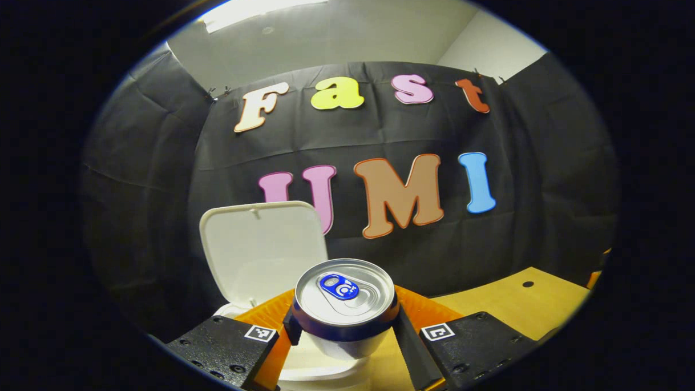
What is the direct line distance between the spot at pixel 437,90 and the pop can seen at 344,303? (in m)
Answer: My estimate is 0.933 m.
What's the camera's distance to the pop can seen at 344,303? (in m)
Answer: Close to 0.087 m.
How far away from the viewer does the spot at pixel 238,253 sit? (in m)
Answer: About 0.225 m from the camera.
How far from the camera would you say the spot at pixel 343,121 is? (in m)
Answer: Approximately 0.659 m.
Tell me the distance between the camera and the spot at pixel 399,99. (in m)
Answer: It's 0.649 m away.
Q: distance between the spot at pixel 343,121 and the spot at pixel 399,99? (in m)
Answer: 0.273 m
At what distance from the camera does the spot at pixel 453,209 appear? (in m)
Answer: 0.560 m or so.
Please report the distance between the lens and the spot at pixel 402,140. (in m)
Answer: It's about 0.623 m away.
